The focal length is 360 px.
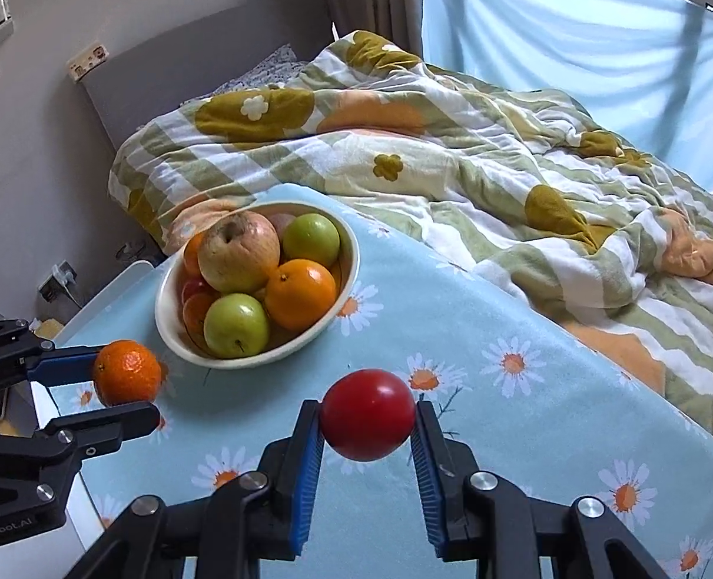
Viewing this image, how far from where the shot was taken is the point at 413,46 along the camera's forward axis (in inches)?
48.35

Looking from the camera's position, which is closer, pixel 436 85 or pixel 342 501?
pixel 342 501

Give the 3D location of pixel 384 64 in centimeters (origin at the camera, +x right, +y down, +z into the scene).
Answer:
(7.6, -65.1, 89.3)

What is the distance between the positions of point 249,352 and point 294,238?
0.347 ft

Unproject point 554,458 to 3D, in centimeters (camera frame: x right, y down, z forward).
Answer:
(14.3, 11.9, 21.2)

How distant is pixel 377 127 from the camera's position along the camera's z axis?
83.7cm

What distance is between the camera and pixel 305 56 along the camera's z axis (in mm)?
1328

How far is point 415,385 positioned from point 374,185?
1.818 ft

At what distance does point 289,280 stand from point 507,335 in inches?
7.18

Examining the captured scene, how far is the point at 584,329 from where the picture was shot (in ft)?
1.481

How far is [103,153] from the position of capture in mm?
975

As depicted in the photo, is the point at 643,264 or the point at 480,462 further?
the point at 643,264

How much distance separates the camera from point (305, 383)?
27.8 centimetres

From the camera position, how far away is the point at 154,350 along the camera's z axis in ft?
1.035

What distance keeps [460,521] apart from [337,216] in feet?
1.014

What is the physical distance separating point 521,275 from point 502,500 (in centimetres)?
44.1

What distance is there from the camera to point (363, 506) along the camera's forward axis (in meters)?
0.211

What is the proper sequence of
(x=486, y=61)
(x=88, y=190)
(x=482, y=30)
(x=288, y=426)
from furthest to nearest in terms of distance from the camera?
1. (x=486, y=61)
2. (x=482, y=30)
3. (x=88, y=190)
4. (x=288, y=426)

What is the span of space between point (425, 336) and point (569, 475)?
162 mm

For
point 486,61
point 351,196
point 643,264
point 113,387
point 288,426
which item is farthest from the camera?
point 486,61

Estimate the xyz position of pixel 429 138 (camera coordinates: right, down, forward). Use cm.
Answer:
(17.6, -37.4, 82.3)

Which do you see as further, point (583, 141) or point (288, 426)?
point (583, 141)

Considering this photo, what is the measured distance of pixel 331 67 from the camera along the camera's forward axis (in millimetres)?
979
